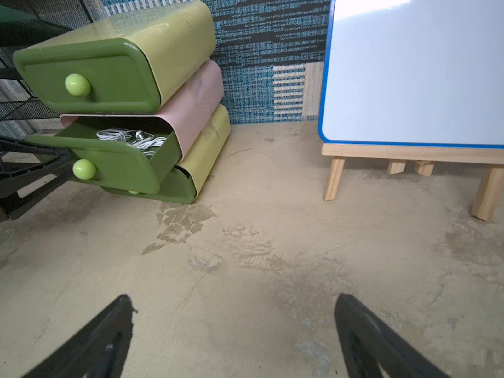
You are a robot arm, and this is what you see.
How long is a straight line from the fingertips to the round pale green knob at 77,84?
Approx. 0.291 metres
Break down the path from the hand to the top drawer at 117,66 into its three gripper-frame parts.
Left: 0.131 metres, then up: 0.095 metres, then forward: 0.200 metres
